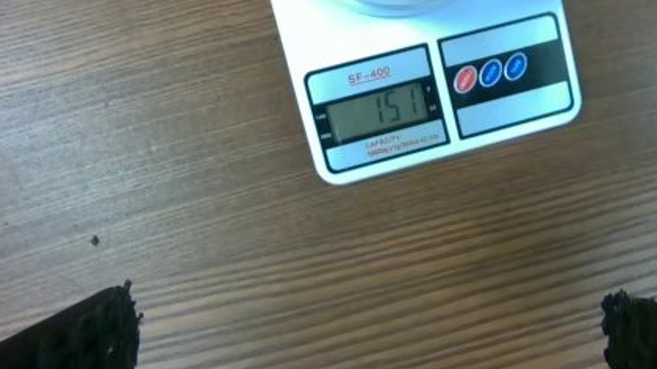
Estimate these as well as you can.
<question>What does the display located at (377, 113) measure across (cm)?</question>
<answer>The display located at (377, 113): about 2 centimeters.</answer>
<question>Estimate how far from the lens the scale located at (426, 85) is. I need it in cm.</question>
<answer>Maybe 27 centimeters.</answer>
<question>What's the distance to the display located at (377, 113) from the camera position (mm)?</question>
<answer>271 millimeters.</answer>
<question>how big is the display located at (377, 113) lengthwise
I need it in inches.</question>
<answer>around 2 inches</answer>
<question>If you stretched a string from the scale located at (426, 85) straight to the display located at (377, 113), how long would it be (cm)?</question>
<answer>Roughly 3 centimeters in a straight line.</answer>
